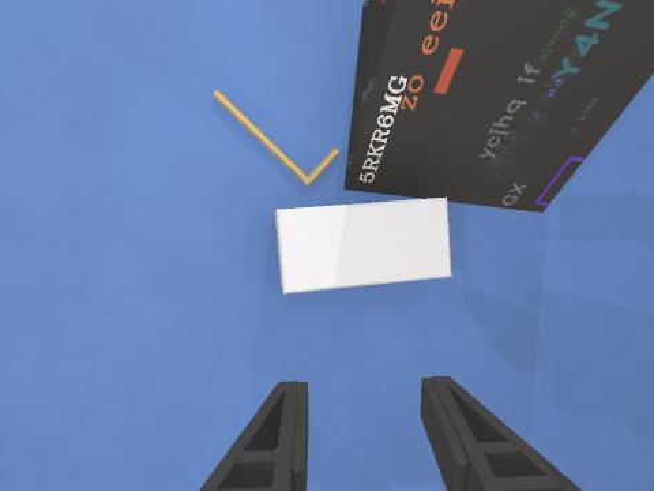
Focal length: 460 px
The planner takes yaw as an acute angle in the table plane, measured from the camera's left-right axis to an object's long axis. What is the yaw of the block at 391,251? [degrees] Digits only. 4
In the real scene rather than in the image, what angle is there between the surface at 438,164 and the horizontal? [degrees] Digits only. 49
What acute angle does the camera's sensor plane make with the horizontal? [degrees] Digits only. 8
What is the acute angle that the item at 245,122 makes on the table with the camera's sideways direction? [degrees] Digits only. 43
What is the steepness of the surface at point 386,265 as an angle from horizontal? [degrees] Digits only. 0
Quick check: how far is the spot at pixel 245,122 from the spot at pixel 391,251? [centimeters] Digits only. 12
